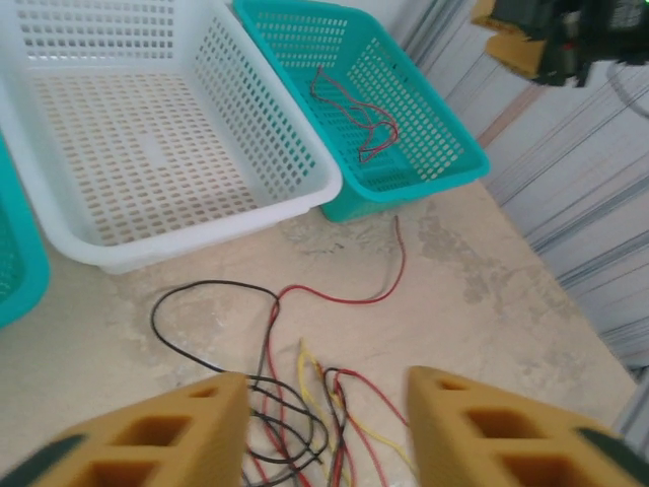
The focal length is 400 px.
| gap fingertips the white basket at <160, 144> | 43.7 cm |
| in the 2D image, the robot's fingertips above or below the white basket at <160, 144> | below |
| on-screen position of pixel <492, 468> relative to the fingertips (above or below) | below |
